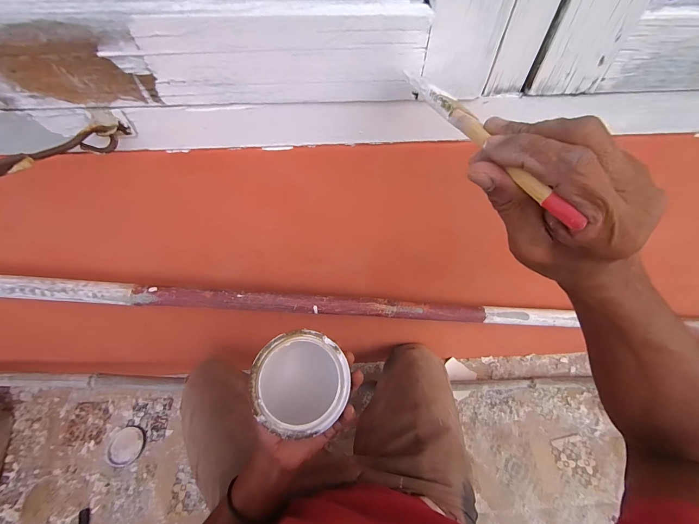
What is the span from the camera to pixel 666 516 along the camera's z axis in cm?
22.1

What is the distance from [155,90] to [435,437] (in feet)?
2.137

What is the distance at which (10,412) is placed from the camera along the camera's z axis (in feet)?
2.789

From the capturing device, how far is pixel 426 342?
1072 millimetres

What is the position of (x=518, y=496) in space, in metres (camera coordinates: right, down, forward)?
(0.417, 0.576, 0.754)

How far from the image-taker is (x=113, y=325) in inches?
47.72

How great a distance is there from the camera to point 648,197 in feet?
0.521

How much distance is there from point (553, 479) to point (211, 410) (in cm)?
83.6

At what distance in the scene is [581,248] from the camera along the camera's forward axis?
171 mm

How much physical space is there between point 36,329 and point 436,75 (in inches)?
60.03

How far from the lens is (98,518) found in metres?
0.724

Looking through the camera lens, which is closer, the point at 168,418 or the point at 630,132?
the point at 630,132

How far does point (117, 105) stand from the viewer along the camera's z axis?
27.0 centimetres

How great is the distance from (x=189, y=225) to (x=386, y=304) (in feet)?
1.860

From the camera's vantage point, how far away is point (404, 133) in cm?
31.3

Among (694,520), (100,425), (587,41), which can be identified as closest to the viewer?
(694,520)

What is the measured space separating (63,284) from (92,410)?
2.132 feet

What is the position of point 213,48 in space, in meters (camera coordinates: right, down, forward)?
(-0.106, -0.167, 0.239)

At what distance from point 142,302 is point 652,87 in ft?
2.127

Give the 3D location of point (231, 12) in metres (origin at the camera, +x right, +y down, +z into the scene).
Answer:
(-0.087, -0.184, 0.226)

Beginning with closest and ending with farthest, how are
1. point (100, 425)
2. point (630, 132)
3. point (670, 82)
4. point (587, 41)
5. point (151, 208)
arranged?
point (587, 41)
point (670, 82)
point (630, 132)
point (151, 208)
point (100, 425)

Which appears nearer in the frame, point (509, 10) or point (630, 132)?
point (509, 10)

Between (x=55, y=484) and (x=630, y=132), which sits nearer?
(x=630, y=132)
